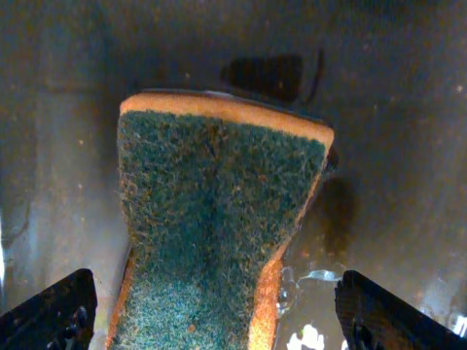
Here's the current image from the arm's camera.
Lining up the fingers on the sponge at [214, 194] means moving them 0.0 inches to the right and 1.4 inches up.
